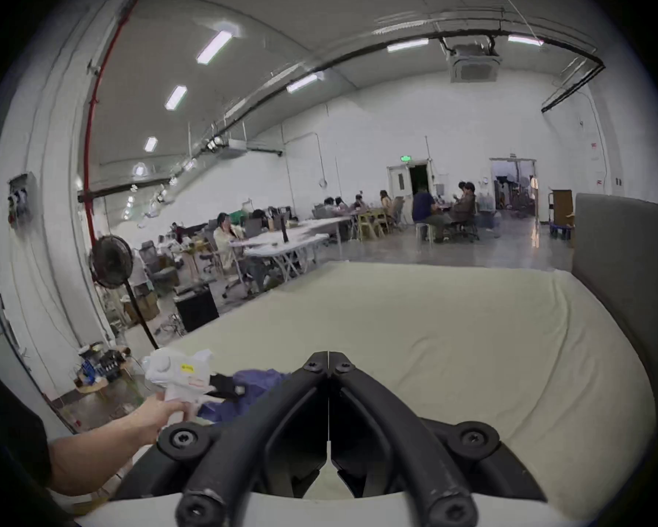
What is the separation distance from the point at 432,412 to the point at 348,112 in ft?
28.053

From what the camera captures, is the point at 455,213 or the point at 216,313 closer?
the point at 216,313

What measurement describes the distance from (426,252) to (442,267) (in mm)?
2451

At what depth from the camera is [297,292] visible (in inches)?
50.92

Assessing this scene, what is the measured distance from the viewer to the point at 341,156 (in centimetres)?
726.2

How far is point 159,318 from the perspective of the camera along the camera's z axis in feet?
7.395

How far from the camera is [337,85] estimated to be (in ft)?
16.272

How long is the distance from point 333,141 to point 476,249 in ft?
21.377

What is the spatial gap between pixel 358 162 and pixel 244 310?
7.267 meters

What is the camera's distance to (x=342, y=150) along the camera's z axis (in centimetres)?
717.7

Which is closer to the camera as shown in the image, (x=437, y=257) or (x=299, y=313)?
(x=299, y=313)

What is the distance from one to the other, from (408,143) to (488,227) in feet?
12.135

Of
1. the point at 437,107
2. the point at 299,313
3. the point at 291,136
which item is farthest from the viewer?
the point at 291,136

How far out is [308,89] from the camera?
555.6cm

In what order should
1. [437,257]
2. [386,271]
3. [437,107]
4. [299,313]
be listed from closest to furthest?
[299,313] < [386,271] < [437,257] < [437,107]

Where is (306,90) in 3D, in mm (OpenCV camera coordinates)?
(-763, -5987, 5607)

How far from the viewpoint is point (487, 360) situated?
1.572 ft

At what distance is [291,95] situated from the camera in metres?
5.810

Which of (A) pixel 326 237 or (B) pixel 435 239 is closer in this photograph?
(A) pixel 326 237

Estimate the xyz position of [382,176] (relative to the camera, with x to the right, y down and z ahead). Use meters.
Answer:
(1.877, -3.023, 6.747)

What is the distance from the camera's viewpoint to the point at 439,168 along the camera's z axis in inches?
222.25

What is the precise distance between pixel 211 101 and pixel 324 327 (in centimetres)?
724.5

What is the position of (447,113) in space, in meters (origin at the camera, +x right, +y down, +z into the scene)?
(3.784, -4.736, 4.811)
